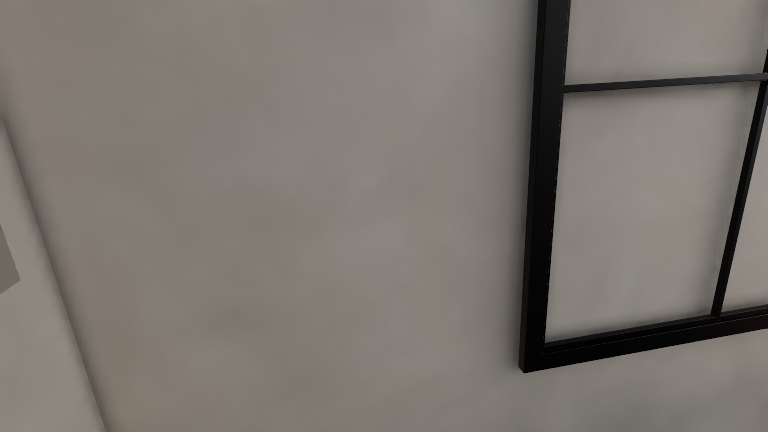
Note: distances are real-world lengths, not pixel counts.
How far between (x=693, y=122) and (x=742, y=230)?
37.1 cm

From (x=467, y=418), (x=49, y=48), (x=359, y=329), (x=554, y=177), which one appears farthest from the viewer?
(x=467, y=418)

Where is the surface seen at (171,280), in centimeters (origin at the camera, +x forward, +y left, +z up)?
(84.4, 44.3, -13.5)

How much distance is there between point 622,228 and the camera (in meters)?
1.021

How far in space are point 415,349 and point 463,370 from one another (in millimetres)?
154

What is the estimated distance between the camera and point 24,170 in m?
0.736

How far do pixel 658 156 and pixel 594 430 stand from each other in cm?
82.3

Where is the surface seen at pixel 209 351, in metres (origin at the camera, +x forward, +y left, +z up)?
(0.907, 0.391, -0.303)

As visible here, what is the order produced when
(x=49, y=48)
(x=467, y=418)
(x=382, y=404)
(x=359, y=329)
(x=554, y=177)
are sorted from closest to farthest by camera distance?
1. (x=49, y=48)
2. (x=554, y=177)
3. (x=359, y=329)
4. (x=382, y=404)
5. (x=467, y=418)

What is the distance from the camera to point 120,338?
2.821 feet

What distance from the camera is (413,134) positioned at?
2.792ft

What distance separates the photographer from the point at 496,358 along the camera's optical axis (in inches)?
41.94

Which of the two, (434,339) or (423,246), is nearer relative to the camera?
(423,246)

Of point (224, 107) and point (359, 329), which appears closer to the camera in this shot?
point (224, 107)

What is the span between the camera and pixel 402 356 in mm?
1008

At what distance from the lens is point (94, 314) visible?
83.5cm

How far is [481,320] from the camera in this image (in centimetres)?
102.1

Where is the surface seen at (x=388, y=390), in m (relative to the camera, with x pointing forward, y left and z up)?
(1.030, -0.011, -0.444)

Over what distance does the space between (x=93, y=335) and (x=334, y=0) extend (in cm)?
83.5

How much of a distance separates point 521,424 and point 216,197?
1.020 meters

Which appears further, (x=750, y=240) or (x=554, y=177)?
(x=750, y=240)

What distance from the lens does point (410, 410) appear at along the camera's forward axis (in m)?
1.062

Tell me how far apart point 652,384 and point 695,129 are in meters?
0.747
